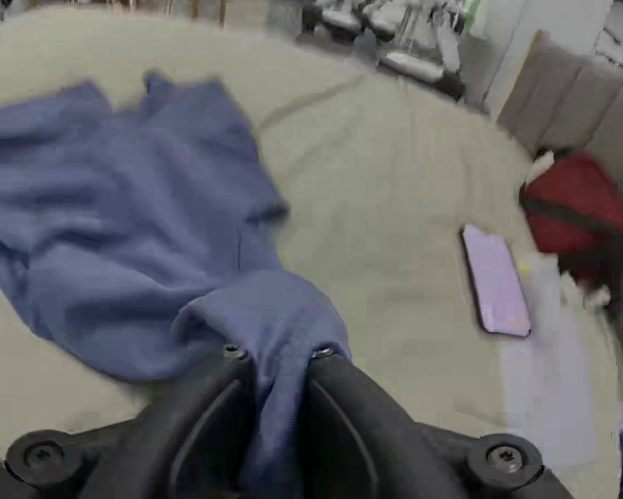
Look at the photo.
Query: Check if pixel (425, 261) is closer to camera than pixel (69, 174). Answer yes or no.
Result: No.
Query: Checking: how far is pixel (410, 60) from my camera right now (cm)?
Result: About 201.0 cm.
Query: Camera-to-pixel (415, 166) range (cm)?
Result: About 48.0 cm.
